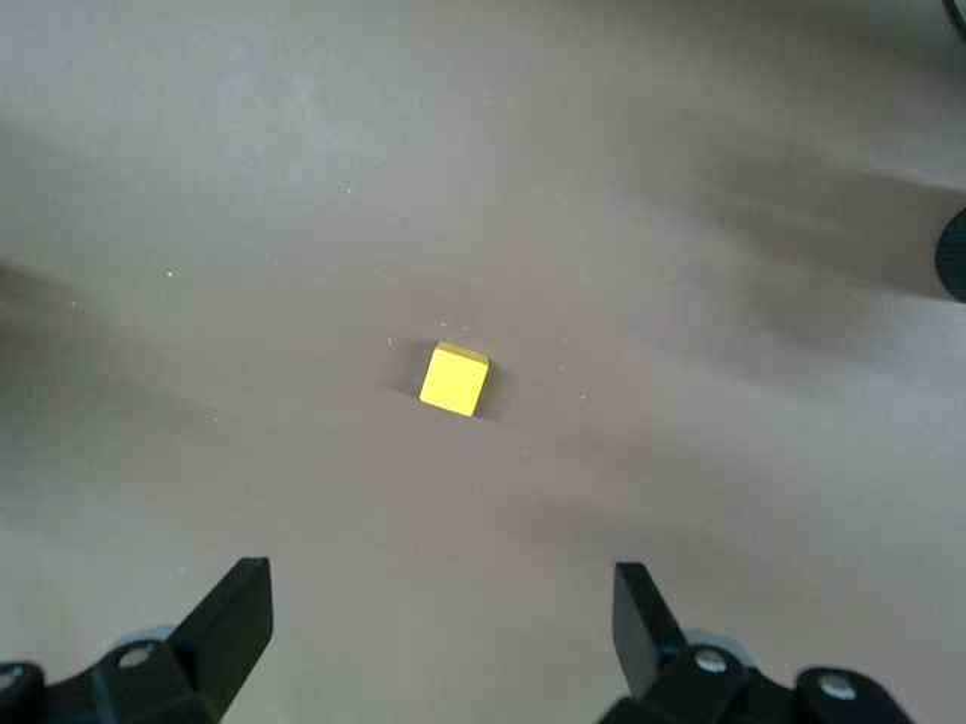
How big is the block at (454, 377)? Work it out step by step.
Real span ≈ 5.6 cm
Opposite edges: (444, 409), (464, 348)
Span in the image = √((464 − 444)² + (409 − 348)²) = 64 px
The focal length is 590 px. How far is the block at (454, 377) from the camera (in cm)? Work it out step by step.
Distance = focal length × real span ÷ span in the image = 590 × 5.6 ÷ 64 = 51.6 cm
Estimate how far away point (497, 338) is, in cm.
55.8
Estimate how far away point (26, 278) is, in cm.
56.3
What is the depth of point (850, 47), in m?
0.504
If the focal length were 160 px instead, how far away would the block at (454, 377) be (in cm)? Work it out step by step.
Distance = focal length × real span ÷ span in the image = 160 × 5.6 ÷ 64 = 14.0 cm
